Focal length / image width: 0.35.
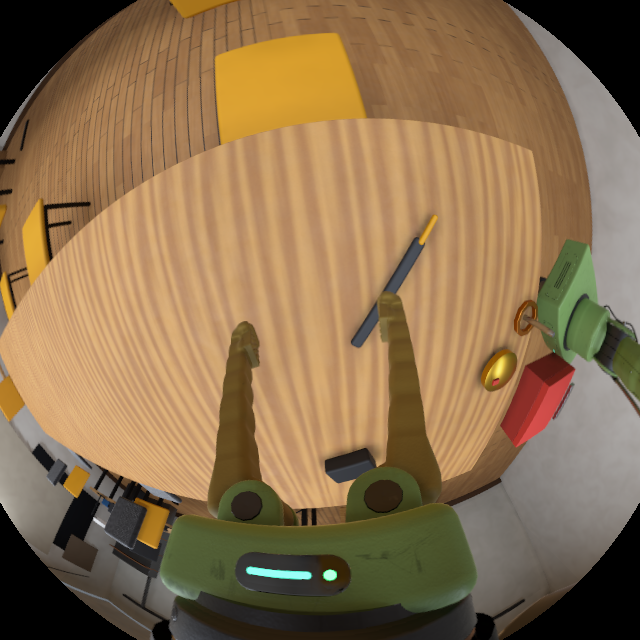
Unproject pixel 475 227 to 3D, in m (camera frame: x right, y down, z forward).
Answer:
(0.290, -0.173, 0.318)

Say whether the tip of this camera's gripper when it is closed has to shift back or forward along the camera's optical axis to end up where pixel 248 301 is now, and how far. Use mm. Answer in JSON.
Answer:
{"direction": "forward", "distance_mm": 191}

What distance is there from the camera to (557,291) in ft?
1.190

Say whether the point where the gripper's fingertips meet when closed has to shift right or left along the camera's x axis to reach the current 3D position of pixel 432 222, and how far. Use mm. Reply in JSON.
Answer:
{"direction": "right", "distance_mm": 184}

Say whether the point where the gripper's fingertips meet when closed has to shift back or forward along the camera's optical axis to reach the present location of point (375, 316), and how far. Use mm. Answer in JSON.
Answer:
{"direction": "forward", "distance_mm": 193}

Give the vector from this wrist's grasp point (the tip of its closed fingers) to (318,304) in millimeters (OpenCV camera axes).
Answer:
(1, -26, 197)

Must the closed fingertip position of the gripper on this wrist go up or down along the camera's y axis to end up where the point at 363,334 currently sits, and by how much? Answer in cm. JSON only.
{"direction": "down", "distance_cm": 2.5}

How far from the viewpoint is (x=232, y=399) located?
0.089 m

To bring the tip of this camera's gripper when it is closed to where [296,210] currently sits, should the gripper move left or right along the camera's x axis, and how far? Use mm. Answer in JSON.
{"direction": "left", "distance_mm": 33}

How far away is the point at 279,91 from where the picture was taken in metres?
0.393

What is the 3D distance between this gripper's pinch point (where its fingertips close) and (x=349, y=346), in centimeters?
24.2

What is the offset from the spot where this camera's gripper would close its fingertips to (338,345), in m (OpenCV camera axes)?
(0.037, 0.046, 0.228)

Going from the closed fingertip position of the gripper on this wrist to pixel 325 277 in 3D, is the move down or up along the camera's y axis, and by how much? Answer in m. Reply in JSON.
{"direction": "up", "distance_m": 0.069}

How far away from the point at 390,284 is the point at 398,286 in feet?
0.048

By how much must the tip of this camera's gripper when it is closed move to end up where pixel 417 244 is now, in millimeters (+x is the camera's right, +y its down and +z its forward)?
(160, -122, 147)

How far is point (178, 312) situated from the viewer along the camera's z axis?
0.368 m

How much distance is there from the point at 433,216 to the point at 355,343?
0.256 m

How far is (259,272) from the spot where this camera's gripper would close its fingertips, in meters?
0.212

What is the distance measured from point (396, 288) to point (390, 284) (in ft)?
0.041

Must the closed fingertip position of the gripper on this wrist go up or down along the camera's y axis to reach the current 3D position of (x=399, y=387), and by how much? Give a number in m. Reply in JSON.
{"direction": "down", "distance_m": 0.025}
